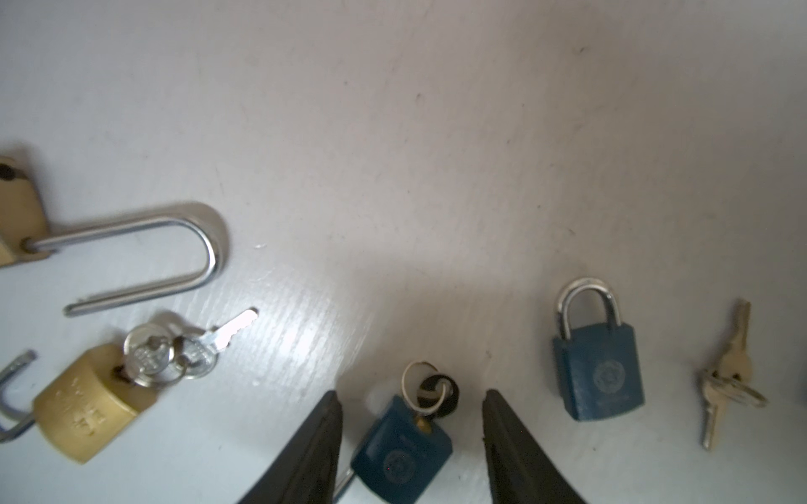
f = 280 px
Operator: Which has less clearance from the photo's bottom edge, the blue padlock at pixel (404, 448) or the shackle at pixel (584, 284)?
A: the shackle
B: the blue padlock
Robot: B
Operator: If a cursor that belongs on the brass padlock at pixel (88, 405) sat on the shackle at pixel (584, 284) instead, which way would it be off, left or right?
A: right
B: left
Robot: A
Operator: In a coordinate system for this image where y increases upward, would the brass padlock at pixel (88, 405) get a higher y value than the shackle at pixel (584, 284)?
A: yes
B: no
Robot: B
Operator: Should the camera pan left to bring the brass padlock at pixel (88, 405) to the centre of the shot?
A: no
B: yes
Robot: B
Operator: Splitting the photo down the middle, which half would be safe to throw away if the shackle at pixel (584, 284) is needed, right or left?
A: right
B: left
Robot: B
